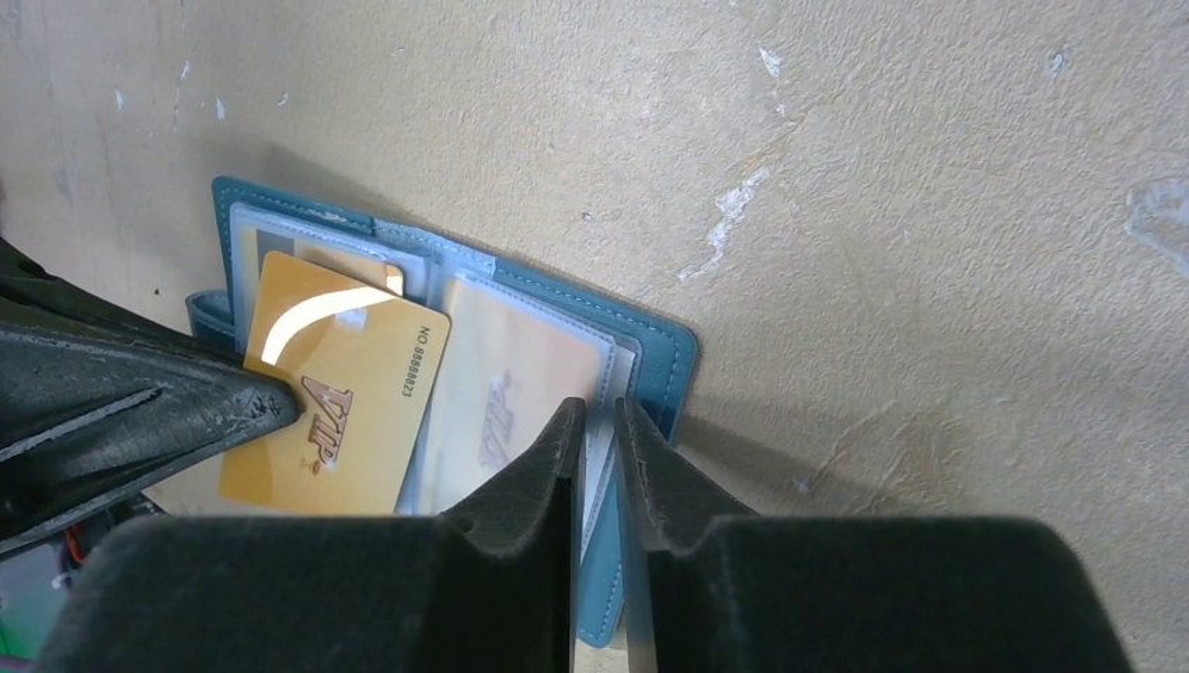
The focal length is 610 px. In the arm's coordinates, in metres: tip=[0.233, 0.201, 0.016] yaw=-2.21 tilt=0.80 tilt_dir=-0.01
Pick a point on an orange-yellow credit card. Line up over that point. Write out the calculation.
Orange-yellow credit card: pixel (344, 340)
Where the gripper would land: (614, 399)
Error right in the image ≈ -0.077 m
Error up in the image ≈ 0.010 m
Image right, in the arm's axes = (cos(yaw), sin(yaw)) = (cos(-2.21), sin(-2.21)) = (-0.597, -0.803)
Image up, in the arm's axes = (-sin(yaw), cos(yaw)) = (0.803, -0.597)
Move = error right × image right + error up × image up = -0.077 × (-0.597, -0.803) + 0.010 × (0.803, -0.597) = (0.054, 0.056) m
New position = tip + move = (0.233, 0.201) + (0.054, 0.056) = (0.287, 0.257) m
Distance to move = √(0.054² + 0.056²) = 0.078 m
Lined up before the move (within 0.02 m)? 0.078 ≥ 0.02, so no
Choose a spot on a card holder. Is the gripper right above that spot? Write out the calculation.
Card holder: pixel (662, 344)
Where the gripper would land: (614, 399)
Error right in the image ≈ 0.015 m
Error up in the image ≈ 0.017 m
Image right, in the arm's axes = (cos(yaw), sin(yaw)) = (cos(-2.21), sin(-2.21)) = (-0.597, -0.803)
Image up, in the arm's axes = (-sin(yaw), cos(yaw)) = (0.803, -0.597)
Move = error right × image right + error up × image up = 0.015 × (-0.597, -0.803) + 0.017 × (0.803, -0.597) = (0.005, -0.022) m
New position = tip + move = (0.233, 0.201) + (0.005, -0.022) = (0.238, 0.179) m
Distance to move = √(0.005² + (-0.022)²) = 0.023 m
Lined up (within 0.02 m)? 0.023 ≥ 0.02, so no
